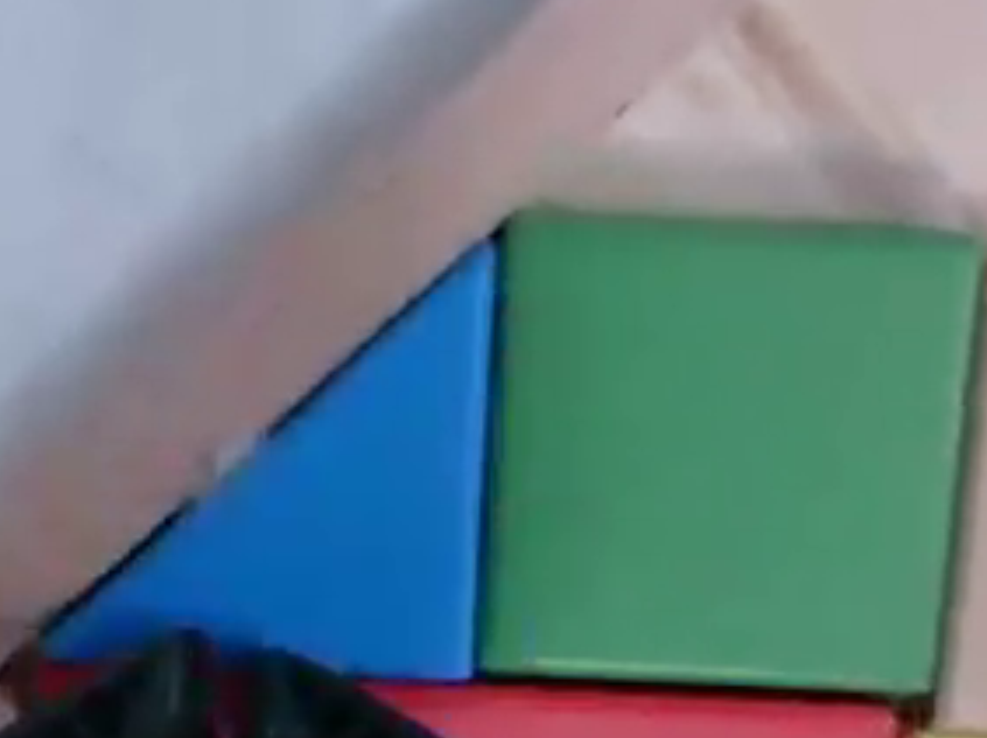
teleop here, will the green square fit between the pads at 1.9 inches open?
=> yes
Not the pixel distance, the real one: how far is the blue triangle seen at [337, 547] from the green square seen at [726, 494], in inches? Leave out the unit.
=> 1.1
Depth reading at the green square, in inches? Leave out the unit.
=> 4.6
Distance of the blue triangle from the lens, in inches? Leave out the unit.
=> 4.7
